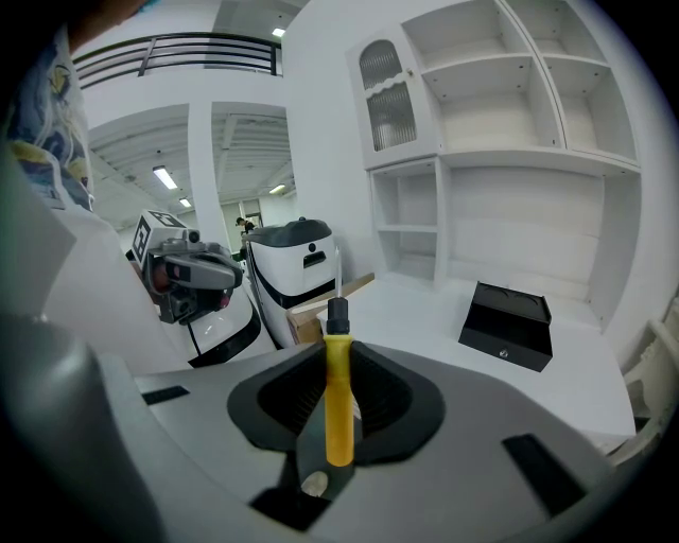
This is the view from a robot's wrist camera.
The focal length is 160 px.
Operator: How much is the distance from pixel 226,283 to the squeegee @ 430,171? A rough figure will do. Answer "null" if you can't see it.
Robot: null
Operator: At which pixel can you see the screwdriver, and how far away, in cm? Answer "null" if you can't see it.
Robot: 337,392, 10 centimeters
